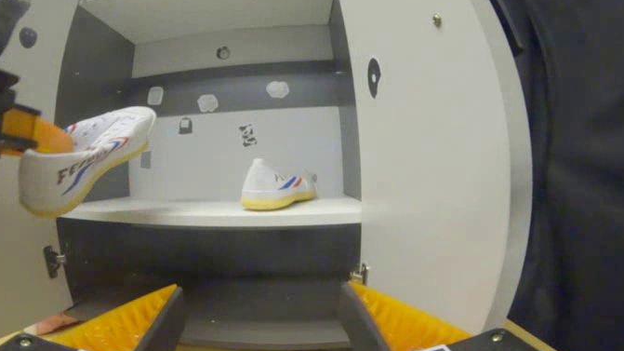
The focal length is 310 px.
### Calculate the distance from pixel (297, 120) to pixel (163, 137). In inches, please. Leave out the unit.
12.1

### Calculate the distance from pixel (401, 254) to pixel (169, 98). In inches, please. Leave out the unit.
24.1

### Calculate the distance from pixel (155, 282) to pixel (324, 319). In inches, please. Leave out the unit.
13.2

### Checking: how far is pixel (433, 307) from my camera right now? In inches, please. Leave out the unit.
6.3

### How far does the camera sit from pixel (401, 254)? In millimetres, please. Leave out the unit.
223

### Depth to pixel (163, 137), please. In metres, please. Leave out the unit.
0.604

